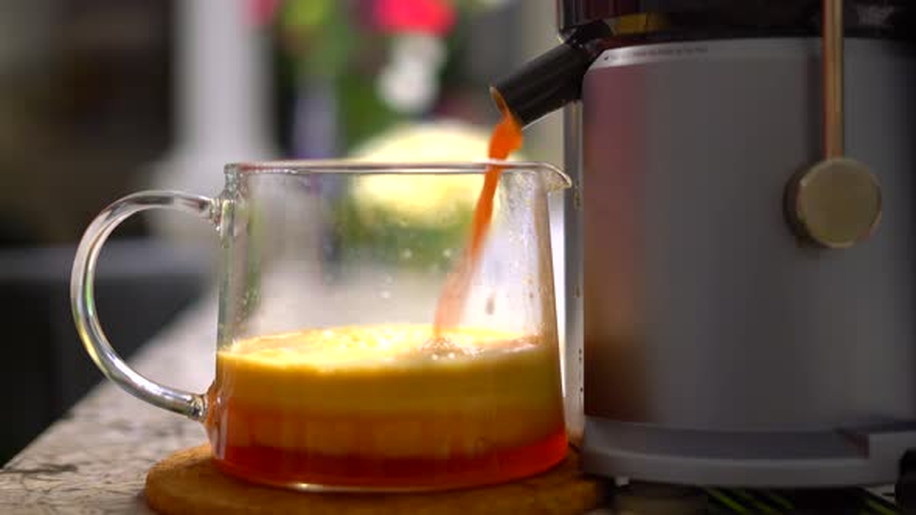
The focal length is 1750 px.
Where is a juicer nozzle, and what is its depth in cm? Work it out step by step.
Position in the image: (550, 76)
Opposite edges: (508, 110), (609, 28)
Apparent span = √((609 - 508)² + (110 - 28)²) = 130 px
Actual span ≈ 4.6 cm
Depth = focal length · actual span / apparent span = 1750 · 4.6 / 130 = 61.9 cm
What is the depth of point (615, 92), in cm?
60.5
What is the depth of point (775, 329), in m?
0.59
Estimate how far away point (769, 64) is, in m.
0.58
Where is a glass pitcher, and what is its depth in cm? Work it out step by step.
Position in the image: (365, 324)
Opposite edges: (72, 283), (556, 352)
Apparent span = √((556 - 72)² + (352 - 283)²) = 489 px
Actual span ≈ 16.8 cm
Depth = focal length · actual span / apparent span = 1750 · 16.8 / 489 = 60.1 cm
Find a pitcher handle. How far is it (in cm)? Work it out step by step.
Position in the image: (89, 307)
Opposite edges: (128, 196), (132, 394)
Apparent span = √((132 - 128)² + (394 - 196)²) = 198 px
Actual span ≈ 7.0 cm
Depth = focal length · actual span / apparent span = 1750 · 7.0 / 198 = 61.9 cm
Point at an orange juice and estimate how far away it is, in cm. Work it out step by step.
Position in the image: (388, 407)
Opposite edges: (211, 410), (559, 407)
Apparent span = √((559 - 211)² + (410 - 407)²) = 348 px
Actual span ≈ 11.6 cm
Depth = focal length · actual span / apparent span = 1750 · 11.6 / 348 = 58.3 cm
